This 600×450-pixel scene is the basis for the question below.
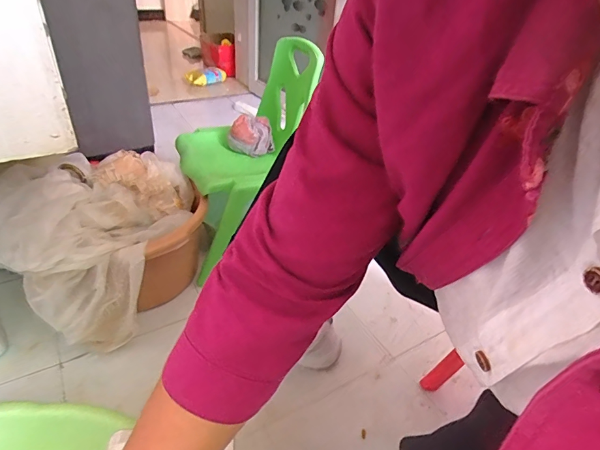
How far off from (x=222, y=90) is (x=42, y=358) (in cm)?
168.8

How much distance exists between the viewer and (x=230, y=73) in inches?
86.43

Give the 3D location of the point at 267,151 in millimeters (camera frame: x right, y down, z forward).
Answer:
(-84, -191, 1015)

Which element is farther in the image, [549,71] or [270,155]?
[270,155]

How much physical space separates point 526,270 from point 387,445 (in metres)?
0.60

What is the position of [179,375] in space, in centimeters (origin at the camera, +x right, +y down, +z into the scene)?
(-9.2, 11.5, 29.8)

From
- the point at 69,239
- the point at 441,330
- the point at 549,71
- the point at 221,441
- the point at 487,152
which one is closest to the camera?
the point at 549,71

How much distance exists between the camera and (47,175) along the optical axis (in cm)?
77.8

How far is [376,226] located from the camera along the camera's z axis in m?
0.28

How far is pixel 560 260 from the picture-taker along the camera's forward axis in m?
0.20

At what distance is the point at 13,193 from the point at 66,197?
0.345 feet

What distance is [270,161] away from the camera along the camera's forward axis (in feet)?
3.25

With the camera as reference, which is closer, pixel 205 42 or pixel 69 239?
pixel 69 239

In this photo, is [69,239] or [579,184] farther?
[69,239]

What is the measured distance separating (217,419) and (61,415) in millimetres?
331

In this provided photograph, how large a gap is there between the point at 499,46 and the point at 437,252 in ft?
0.43

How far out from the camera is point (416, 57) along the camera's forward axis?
0.18 m

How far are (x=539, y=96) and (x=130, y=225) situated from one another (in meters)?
0.76

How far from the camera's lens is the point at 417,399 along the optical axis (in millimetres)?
765

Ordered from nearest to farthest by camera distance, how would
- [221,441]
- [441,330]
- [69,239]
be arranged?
1. [221,441]
2. [69,239]
3. [441,330]

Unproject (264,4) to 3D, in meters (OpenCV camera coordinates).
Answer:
(-0.166, -1.025, 1.815)

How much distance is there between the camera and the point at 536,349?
0.662ft

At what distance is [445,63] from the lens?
0.584 ft
